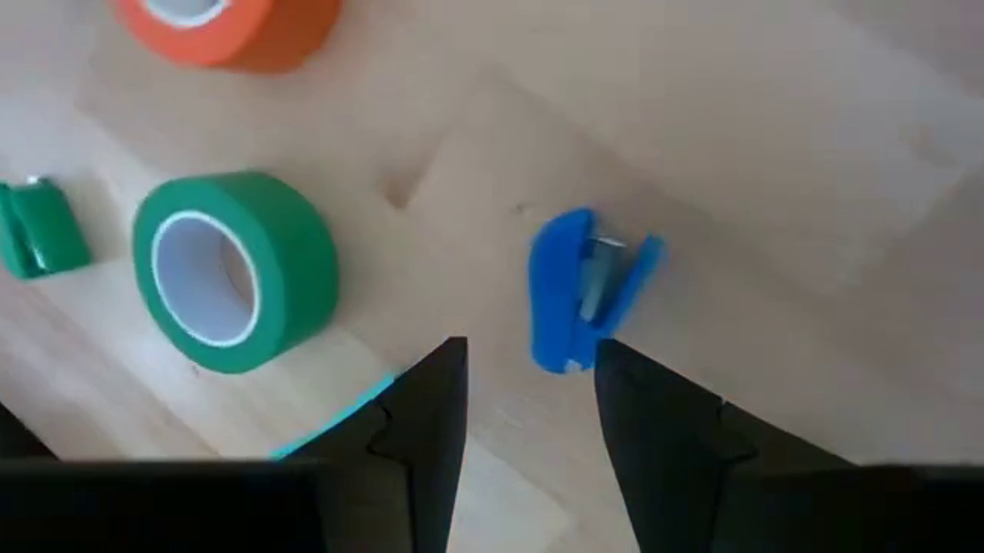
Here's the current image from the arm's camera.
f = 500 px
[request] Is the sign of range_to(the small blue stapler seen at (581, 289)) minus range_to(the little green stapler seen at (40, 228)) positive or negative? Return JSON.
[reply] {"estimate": "negative"}
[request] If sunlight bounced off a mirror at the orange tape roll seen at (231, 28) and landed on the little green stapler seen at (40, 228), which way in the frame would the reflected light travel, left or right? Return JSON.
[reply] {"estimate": "left"}
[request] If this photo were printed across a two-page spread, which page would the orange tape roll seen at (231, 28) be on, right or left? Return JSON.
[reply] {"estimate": "left"}
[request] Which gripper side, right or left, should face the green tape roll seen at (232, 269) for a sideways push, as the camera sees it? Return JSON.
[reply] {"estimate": "left"}
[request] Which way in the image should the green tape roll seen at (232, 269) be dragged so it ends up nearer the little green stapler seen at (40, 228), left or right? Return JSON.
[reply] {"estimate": "left"}
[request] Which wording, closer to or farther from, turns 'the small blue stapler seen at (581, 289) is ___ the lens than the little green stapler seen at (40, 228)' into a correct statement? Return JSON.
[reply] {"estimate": "closer to"}
